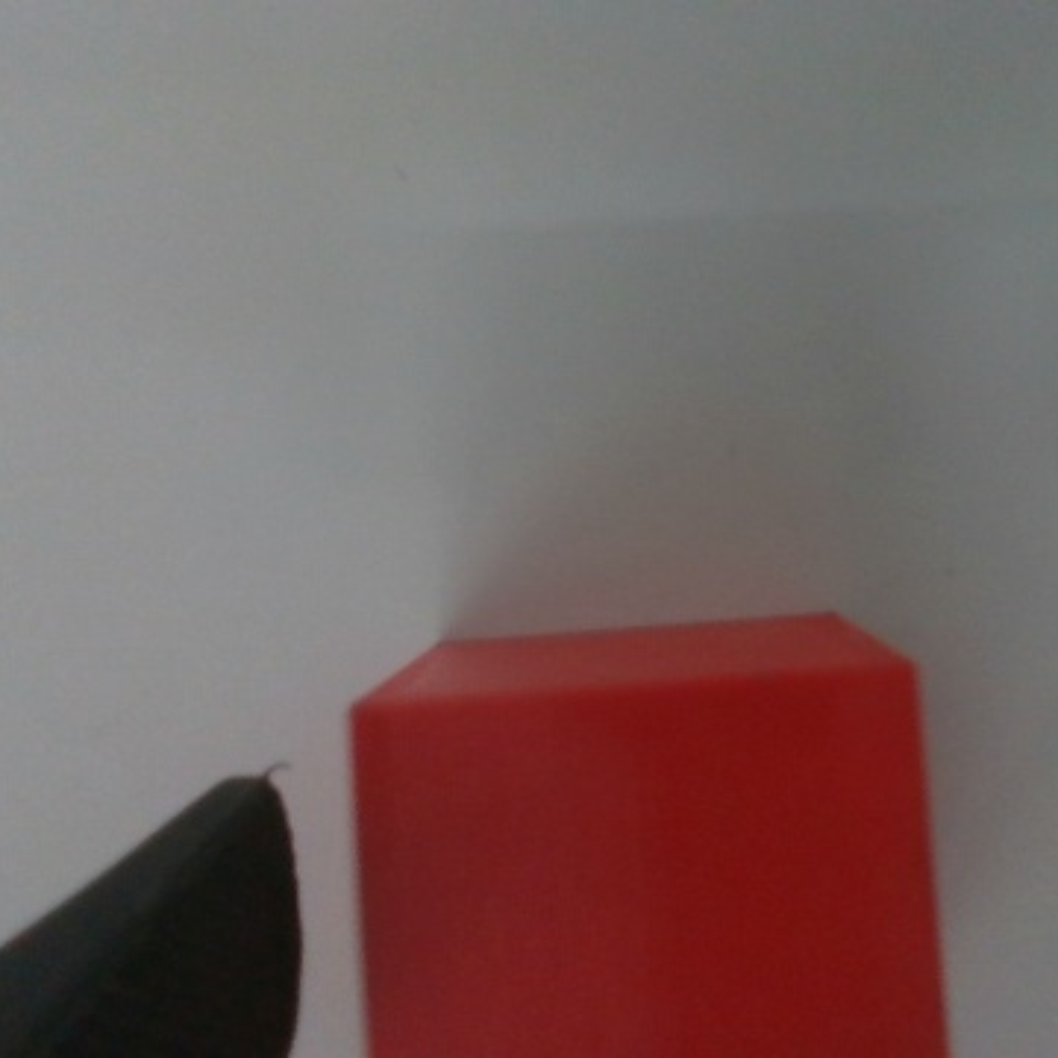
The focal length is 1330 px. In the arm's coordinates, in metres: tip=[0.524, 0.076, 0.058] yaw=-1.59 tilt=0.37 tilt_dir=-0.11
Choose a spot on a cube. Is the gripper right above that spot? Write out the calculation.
Cube: pixel (639, 853)
Where the gripper would land: (706, 847)
Error right in the picture ≈ -0.006 m
Error up in the picture ≈ 0.000 m
Picture right, in the arm's axes = (cos(yaw), sin(yaw)) = (cos(-1.59), sin(-1.59)) = (-0.019, -1.000)
Picture up, in the arm's axes = (-sin(yaw), cos(yaw)) = (1.000, -0.019)
Move = error right · picture right + error up · picture up = -0.006 · (-0.019, -1.000) + 0.000 · (1.000, -0.019) = (0.000, 0.006) m
Goal = tip + move = (0.524, 0.076) + (0.000, 0.006) = (0.524, 0.082) m
Distance to move = √(0.000² + 0.006²) = 0.006 m
Lined up (within 0.02 m)? 0.006 < 0.02, so yes
